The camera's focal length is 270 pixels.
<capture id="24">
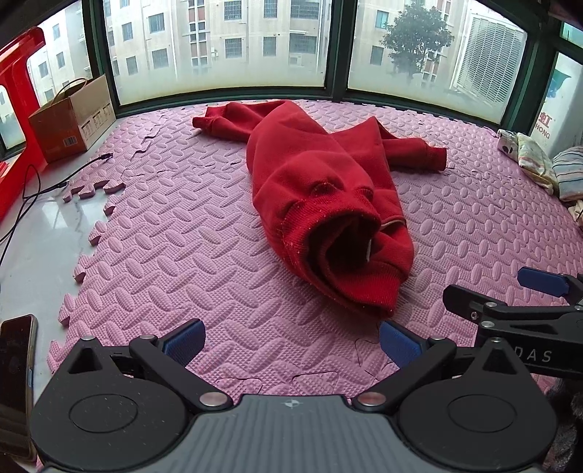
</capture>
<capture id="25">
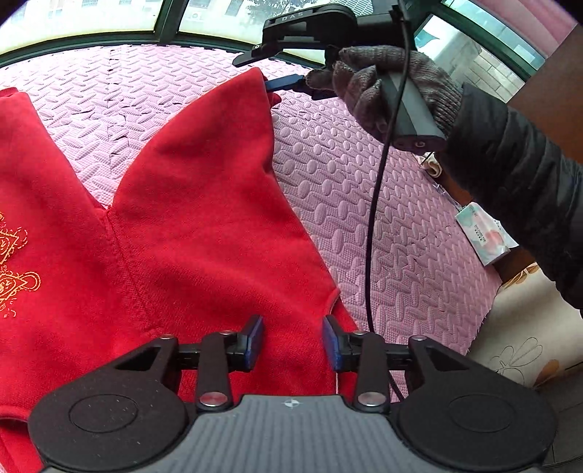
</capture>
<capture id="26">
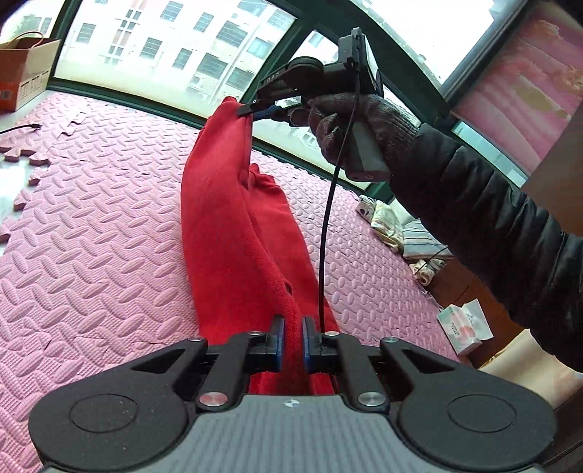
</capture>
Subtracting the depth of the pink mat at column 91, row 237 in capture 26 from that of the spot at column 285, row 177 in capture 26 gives 44.0 centimeters.
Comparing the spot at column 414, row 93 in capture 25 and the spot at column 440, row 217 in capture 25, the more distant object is the spot at column 440, row 217 in capture 25.
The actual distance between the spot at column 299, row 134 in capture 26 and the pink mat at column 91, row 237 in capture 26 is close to 70.4 centimeters.
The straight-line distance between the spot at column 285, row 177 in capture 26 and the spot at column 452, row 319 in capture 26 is 55.3 centimeters.
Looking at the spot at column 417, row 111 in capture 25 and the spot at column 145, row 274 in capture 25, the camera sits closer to the spot at column 145, row 274 in capture 25.
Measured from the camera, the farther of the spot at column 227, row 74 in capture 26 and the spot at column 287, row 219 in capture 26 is the spot at column 227, row 74 in capture 26.
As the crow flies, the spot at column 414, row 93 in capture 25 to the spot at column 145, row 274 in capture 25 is 22.9 centimeters.
